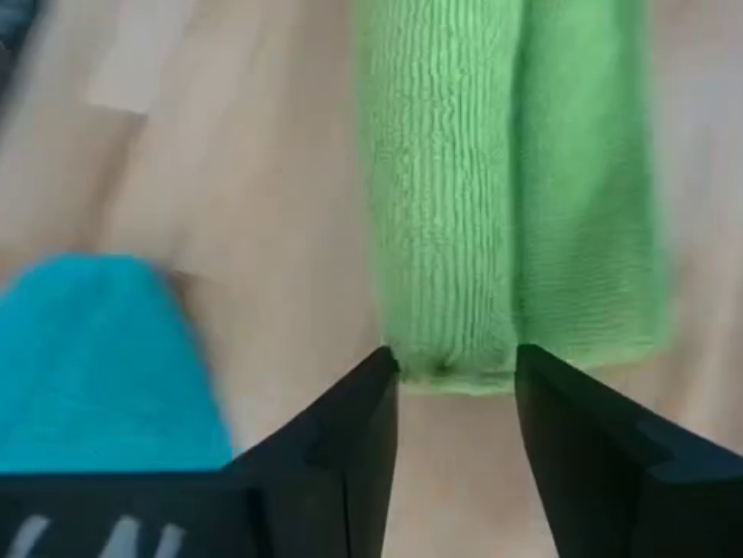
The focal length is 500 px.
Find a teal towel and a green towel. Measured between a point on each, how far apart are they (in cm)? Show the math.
Teal towel: at (70, 392), depth ≈ 17.5 cm
Green towel: at (517, 258), depth ≈ 12.7 cm
Offset in the image plane ≈ 15.3 cm
Depth offset = 17.5 - 12.7 = 4.8 cm
Total distance = √(offset in the image plane² + depth offset²) = √(15.3² + 4.8²) = 16.0 cm
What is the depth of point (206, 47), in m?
0.209
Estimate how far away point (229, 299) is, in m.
0.174
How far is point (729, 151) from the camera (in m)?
0.133
